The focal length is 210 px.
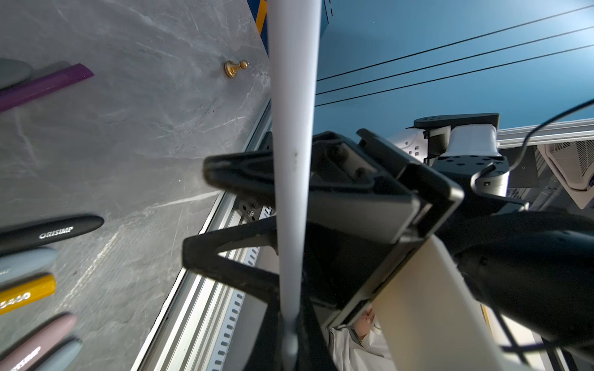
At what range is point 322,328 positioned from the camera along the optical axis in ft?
0.23

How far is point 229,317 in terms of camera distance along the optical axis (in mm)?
338

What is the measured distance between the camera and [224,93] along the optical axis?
350mm

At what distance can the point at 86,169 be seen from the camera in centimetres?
18.4

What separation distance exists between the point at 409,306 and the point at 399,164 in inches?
2.58

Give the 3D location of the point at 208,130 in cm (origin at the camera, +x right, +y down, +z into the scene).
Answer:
(-12.4, -7.4, 31.6)

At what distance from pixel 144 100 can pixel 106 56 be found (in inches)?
1.75

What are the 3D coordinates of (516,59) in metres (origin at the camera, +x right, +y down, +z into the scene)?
(0.481, -0.245, 0.442)

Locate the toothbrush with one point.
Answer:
(294, 128)

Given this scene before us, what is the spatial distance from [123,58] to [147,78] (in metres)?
0.03

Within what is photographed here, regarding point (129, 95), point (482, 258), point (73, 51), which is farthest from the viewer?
point (129, 95)

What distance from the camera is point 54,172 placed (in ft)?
0.55

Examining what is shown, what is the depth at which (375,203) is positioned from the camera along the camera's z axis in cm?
8.1

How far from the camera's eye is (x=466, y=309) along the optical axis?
79 mm

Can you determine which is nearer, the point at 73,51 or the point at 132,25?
the point at 73,51

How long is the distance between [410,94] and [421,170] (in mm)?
563

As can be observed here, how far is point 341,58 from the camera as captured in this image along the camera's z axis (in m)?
0.53

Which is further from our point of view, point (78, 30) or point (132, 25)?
point (132, 25)
